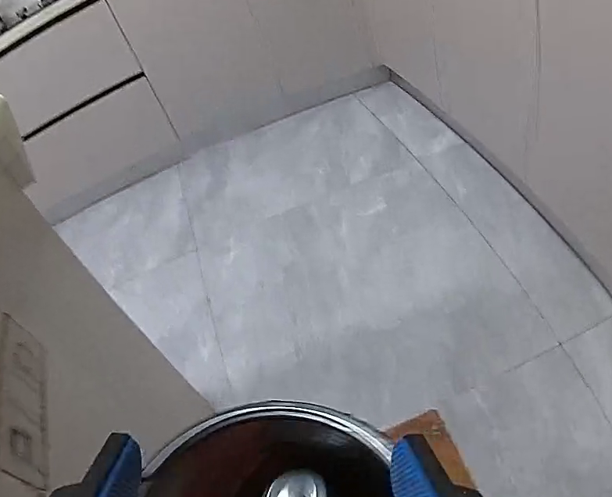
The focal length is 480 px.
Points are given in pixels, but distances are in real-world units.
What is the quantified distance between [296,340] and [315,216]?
0.435m

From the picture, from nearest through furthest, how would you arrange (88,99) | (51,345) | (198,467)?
(198,467)
(51,345)
(88,99)

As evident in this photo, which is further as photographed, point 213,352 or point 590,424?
point 213,352

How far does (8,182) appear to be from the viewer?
0.540 meters

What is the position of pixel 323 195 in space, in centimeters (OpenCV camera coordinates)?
(5.6, -16.8, 152.5)

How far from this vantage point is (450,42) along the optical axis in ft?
4.102

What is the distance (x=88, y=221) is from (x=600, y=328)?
179.2 centimetres

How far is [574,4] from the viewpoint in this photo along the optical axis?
717mm

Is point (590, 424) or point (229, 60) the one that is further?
point (229, 60)

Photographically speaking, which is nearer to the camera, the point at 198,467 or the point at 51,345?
the point at 198,467

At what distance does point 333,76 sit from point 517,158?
86.7cm

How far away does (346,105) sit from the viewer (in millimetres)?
1849

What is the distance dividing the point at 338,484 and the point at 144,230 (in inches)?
55.61

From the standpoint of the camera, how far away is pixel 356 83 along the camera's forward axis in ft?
6.126

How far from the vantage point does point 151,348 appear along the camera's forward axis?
2.868ft

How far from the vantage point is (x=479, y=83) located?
47.97 inches

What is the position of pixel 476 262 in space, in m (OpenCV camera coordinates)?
(0.451, 0.028, 1.216)

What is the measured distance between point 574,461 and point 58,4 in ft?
6.235

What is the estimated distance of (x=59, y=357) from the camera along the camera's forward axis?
0.523 metres

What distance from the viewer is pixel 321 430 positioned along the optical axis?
1.113 ft

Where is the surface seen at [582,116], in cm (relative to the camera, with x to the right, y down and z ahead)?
(58.5, -29.6, 86.9)

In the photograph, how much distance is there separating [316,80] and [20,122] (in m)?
1.127

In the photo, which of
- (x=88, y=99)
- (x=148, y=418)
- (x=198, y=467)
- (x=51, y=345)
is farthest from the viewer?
(x=88, y=99)
